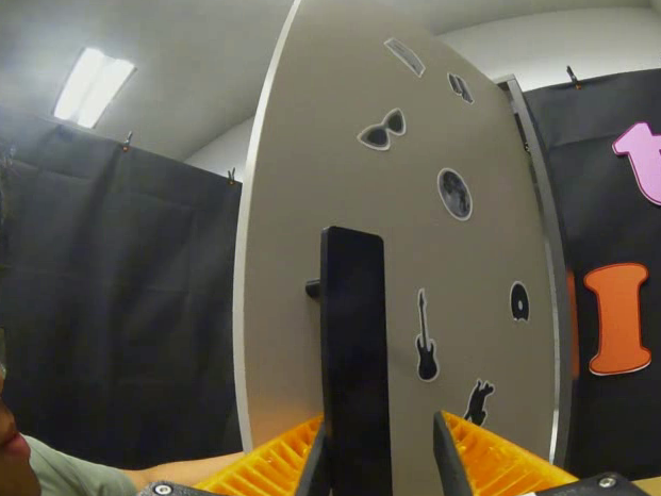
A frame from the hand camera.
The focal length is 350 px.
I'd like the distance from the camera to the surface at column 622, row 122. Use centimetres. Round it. Roughly 65 centimetres
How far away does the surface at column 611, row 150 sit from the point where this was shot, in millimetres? Roughly 669 millimetres
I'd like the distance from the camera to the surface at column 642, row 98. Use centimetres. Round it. Roughly 60 centimetres
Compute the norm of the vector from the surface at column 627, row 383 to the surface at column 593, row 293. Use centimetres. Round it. Roughly 28 centimetres
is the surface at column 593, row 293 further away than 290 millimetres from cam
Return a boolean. True
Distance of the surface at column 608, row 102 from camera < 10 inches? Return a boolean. False
